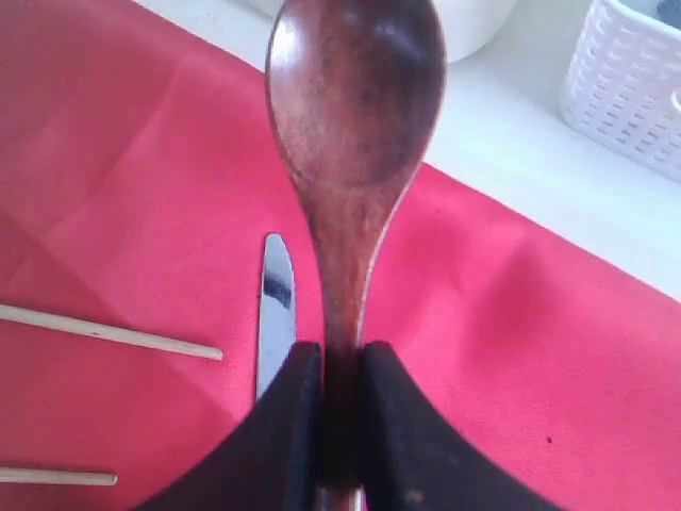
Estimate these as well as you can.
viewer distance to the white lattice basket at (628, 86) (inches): 8
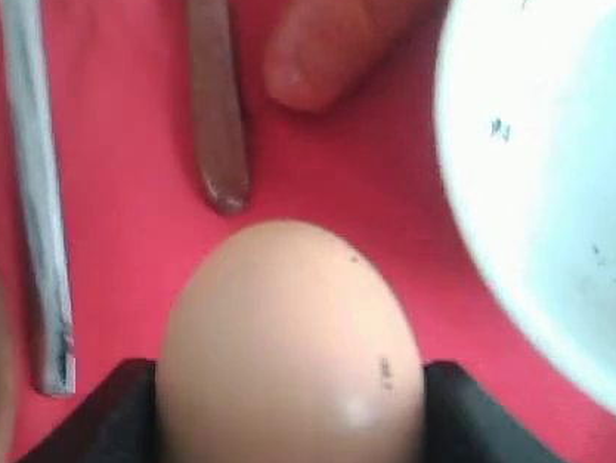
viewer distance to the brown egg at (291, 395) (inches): 4
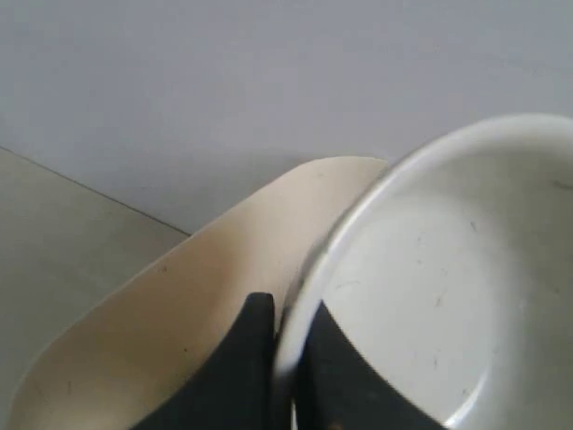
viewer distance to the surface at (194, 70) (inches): 13
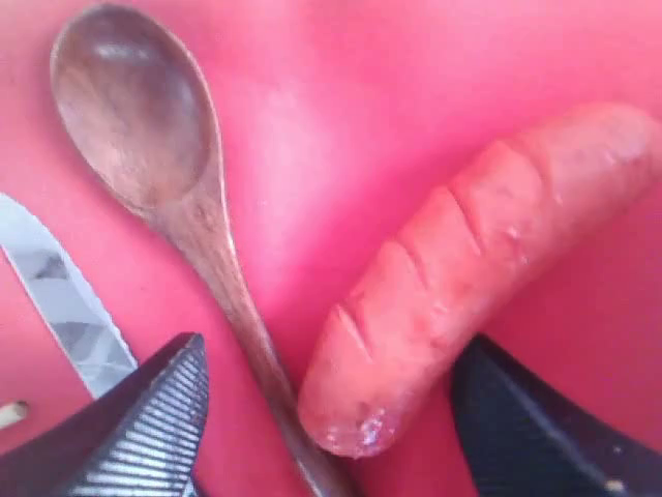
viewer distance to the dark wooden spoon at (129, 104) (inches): 5
